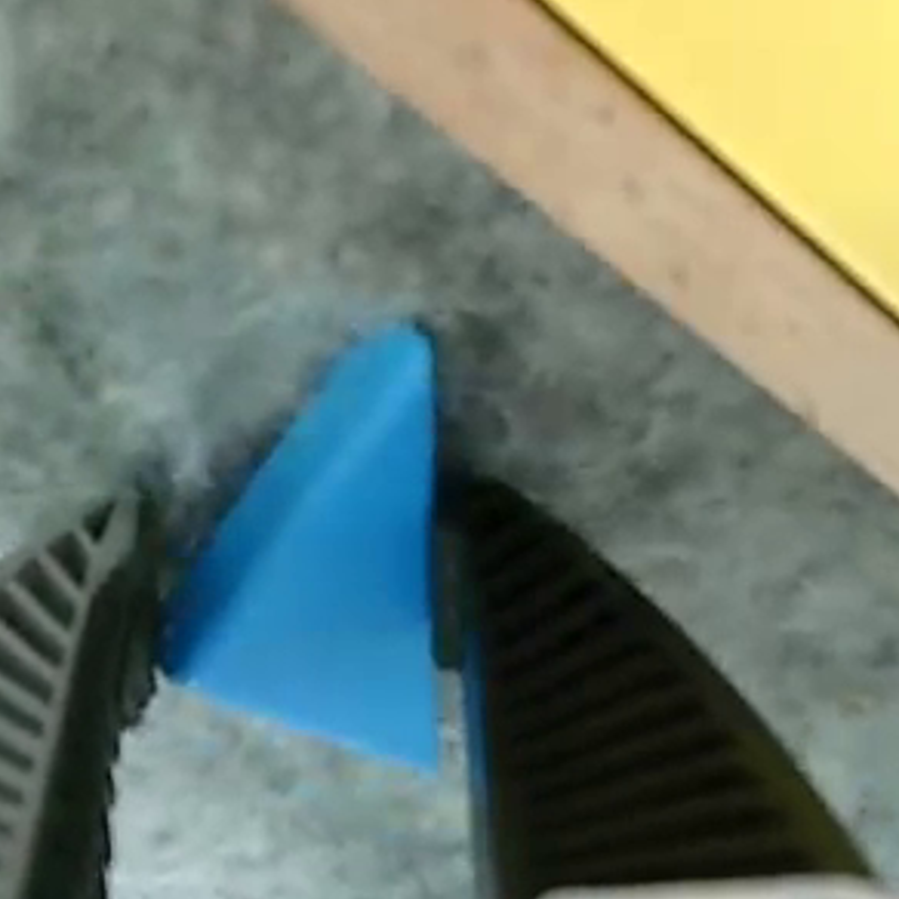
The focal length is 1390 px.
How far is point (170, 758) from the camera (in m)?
0.133
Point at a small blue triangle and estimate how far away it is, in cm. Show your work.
Position in the image: (324, 561)
Endpoints: (204, 548), (432, 548)
Size in pixels = 432 - 204 = 228 px
True size: about 2.0 cm
Distance from the camera = focal length * true size / size in pixels = 1390 * 2.0 / 228 = 12.2 cm
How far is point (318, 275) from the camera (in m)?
0.108
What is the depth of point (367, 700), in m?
0.121
